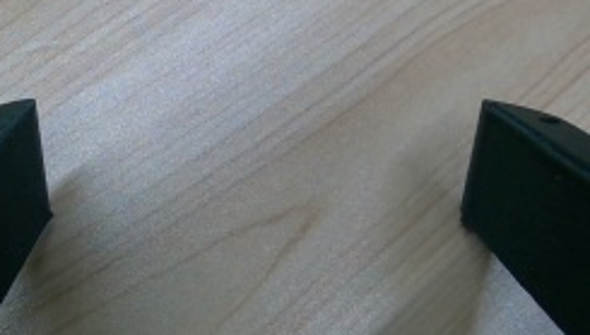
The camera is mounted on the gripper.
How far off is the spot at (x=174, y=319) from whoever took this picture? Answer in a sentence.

The spot at (x=174, y=319) is at a depth of 9 centimetres.

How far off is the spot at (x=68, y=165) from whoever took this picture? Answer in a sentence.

The spot at (x=68, y=165) is at a depth of 10 centimetres.

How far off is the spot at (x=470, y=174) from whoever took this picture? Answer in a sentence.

The spot at (x=470, y=174) is at a depth of 10 centimetres.

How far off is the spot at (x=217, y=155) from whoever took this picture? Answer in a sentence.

The spot at (x=217, y=155) is at a depth of 10 centimetres.

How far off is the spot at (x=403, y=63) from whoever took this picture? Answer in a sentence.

The spot at (x=403, y=63) is at a depth of 12 centimetres.

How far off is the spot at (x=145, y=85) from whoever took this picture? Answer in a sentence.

The spot at (x=145, y=85) is at a depth of 11 centimetres.

